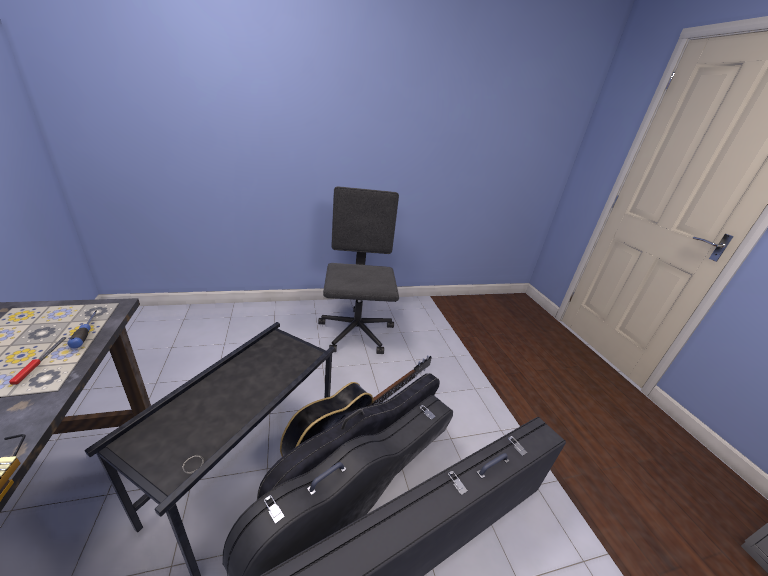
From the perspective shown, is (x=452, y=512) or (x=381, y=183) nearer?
(x=452, y=512)

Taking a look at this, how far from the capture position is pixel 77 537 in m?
1.20

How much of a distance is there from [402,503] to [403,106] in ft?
7.21

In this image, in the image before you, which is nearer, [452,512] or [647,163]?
[452,512]

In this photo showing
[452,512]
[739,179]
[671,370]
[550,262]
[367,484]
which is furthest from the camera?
[550,262]

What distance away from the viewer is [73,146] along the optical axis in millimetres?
1873

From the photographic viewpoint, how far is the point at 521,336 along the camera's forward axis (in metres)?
2.62

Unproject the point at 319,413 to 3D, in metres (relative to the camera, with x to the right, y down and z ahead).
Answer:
(-0.270, 0.524, 1.389)

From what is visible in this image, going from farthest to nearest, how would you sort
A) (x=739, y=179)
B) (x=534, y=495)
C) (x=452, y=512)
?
1. (x=739, y=179)
2. (x=534, y=495)
3. (x=452, y=512)

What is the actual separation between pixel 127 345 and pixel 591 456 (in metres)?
2.21

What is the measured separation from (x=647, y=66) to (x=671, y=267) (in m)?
1.31

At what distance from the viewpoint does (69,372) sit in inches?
35.62

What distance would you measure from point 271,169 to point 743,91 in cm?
263.3

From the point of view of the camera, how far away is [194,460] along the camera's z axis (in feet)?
3.30

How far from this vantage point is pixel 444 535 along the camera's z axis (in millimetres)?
1100

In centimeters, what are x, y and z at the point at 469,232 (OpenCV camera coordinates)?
(72.1, -46.8, 280.4)

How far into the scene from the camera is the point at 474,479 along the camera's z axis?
118.2 centimetres

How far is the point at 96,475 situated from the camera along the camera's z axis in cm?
138.8

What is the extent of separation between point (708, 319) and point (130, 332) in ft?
11.43

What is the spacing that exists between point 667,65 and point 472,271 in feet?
5.95

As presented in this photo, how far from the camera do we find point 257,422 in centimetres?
113.3

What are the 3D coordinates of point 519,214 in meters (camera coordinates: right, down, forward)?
(1.156, -0.627, 2.837)

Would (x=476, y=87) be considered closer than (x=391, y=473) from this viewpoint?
No
